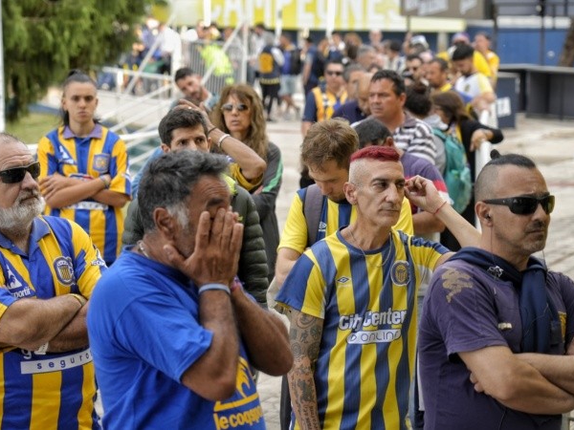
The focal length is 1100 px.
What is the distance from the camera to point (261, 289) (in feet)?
17.2

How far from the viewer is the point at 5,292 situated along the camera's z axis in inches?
160

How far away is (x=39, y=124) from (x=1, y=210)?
18.5 metres

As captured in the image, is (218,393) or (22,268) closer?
(218,393)

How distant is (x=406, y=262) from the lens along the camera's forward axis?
459 centimetres

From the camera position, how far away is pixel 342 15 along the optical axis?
153 ft

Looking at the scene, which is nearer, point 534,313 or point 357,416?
point 534,313

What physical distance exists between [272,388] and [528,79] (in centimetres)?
2302

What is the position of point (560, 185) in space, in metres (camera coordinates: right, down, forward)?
(4.36, -0.47, 17.66)

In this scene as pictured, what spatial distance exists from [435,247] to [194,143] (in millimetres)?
1534

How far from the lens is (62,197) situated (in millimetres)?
7210

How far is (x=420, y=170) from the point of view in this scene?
20.4ft

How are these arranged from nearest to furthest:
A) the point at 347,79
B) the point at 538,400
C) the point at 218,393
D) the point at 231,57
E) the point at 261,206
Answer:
the point at 218,393, the point at 538,400, the point at 261,206, the point at 347,79, the point at 231,57

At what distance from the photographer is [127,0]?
45.8ft

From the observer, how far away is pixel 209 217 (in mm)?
3034

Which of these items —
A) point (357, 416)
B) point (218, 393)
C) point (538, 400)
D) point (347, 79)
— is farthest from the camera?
point (347, 79)

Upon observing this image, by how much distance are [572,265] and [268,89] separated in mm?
15645

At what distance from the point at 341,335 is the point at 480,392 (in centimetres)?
88

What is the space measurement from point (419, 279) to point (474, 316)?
102 centimetres

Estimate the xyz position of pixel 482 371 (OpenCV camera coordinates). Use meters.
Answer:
(0.64, 0.51, 3.63)

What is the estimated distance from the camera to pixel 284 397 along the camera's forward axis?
5459 millimetres

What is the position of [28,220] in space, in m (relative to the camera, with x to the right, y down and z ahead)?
(-1.00, 0.02, 4.22)
